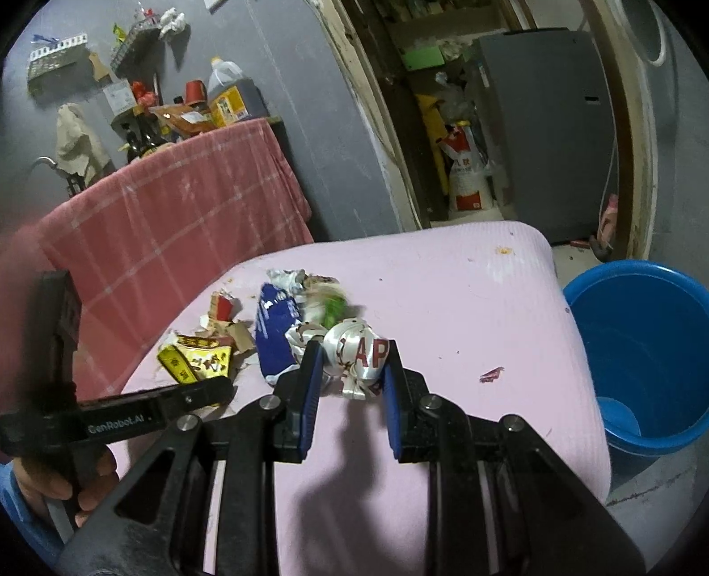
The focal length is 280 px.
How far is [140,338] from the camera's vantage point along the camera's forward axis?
1.039 ft

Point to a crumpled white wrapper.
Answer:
(358, 355)

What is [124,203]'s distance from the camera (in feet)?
0.912

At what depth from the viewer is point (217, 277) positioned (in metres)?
0.451

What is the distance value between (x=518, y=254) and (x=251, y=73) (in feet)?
2.504

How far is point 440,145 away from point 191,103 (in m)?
1.246

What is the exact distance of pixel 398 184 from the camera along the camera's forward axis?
652 mm

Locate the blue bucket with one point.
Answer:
(643, 337)

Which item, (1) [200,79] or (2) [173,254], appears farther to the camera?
(1) [200,79]

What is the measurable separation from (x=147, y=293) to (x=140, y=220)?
11.1cm

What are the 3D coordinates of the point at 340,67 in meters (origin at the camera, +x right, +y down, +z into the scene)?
(-0.028, -0.511, 0.485)

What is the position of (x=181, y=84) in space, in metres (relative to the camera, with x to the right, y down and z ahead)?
(-0.571, -0.675, 0.583)

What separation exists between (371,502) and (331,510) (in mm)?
20

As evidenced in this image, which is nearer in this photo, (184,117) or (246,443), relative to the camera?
(246,443)

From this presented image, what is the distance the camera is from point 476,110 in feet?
3.520

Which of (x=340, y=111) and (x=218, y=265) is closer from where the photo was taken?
(x=218, y=265)

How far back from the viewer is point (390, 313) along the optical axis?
8.13 inches

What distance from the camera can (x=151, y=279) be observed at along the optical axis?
0.331 m

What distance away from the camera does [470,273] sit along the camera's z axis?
0.205 metres
